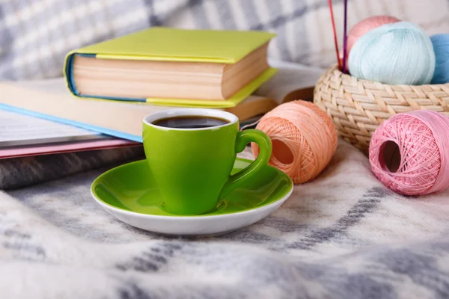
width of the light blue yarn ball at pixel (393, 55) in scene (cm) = 6.9
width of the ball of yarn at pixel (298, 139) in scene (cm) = 6.3
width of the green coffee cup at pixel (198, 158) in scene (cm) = 7.5
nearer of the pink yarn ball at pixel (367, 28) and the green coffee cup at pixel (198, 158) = green coffee cup
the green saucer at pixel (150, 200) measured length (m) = 0.152
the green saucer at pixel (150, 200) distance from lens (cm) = 61.1
